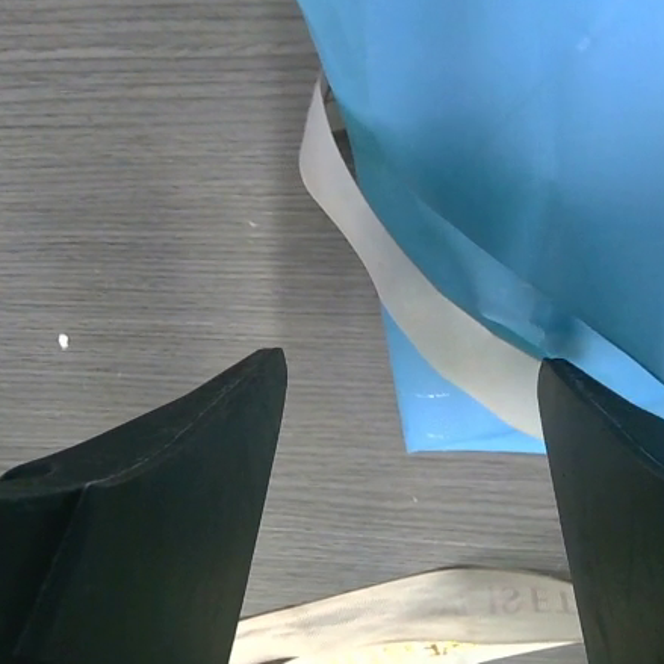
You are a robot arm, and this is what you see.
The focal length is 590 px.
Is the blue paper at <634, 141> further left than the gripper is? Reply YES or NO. NO
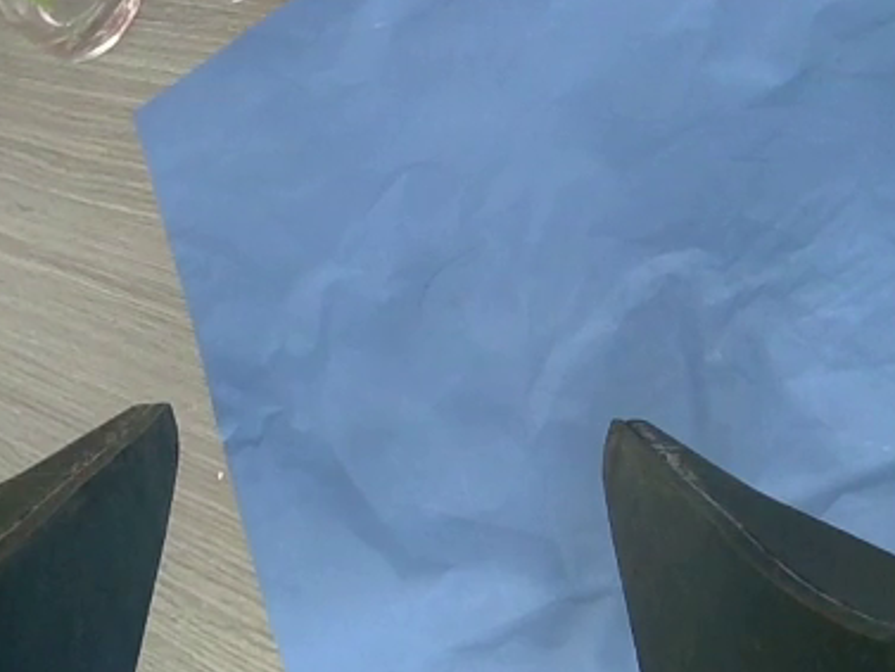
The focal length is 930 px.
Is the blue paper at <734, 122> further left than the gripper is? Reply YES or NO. NO
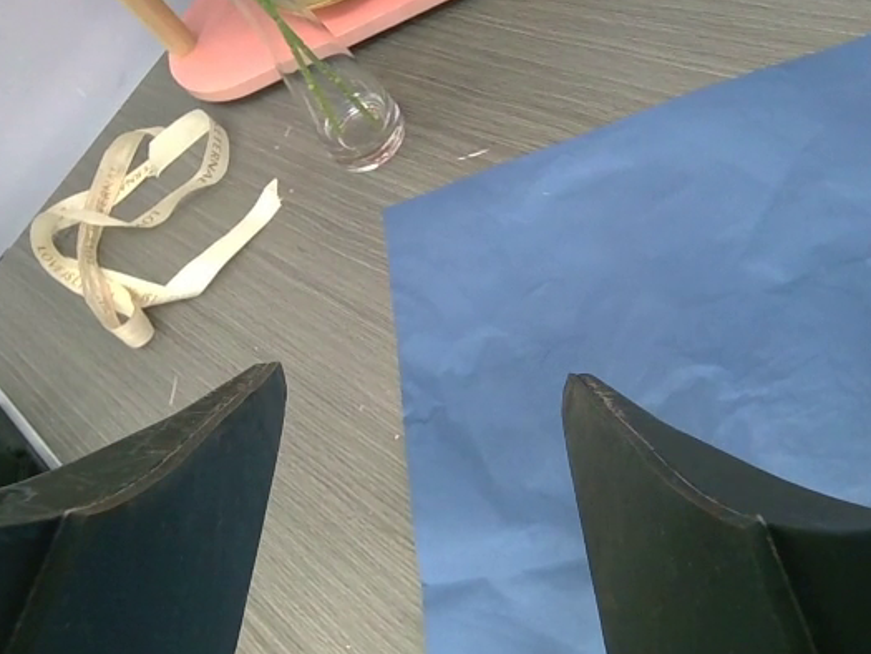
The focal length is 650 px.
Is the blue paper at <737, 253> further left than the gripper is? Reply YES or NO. NO
